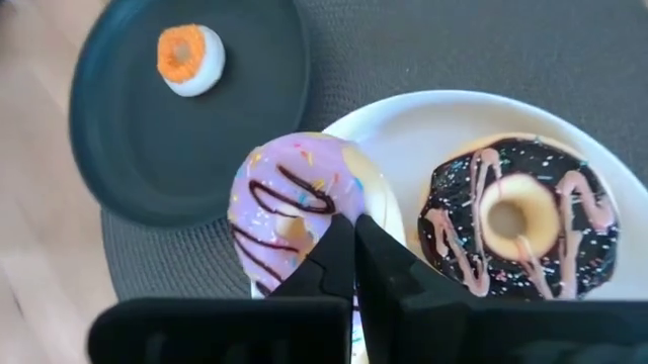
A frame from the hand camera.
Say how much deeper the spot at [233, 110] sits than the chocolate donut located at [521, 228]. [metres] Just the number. 0.077
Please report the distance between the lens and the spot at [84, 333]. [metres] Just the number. 0.267
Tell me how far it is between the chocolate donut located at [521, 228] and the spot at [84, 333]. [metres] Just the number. 0.325
